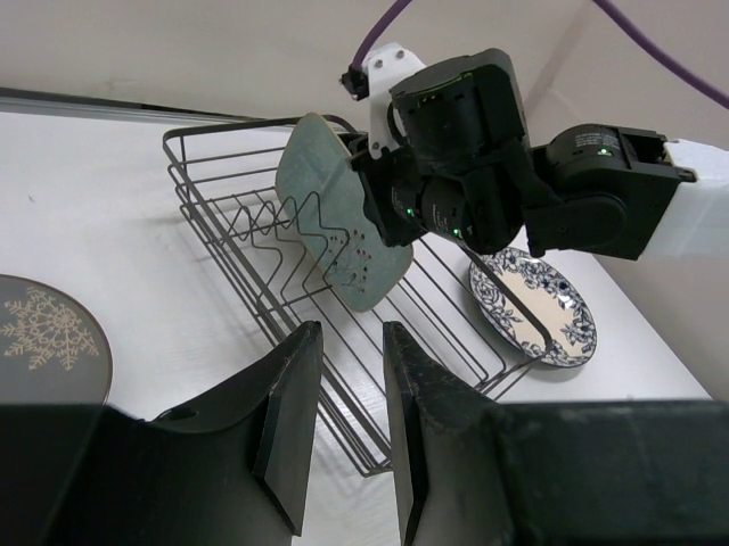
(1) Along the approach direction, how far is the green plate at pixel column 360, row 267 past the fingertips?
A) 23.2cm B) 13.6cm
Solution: A
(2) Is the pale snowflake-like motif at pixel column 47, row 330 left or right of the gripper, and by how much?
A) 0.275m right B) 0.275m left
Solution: B
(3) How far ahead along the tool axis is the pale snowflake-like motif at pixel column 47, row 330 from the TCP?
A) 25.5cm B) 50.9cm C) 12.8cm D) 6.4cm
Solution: C
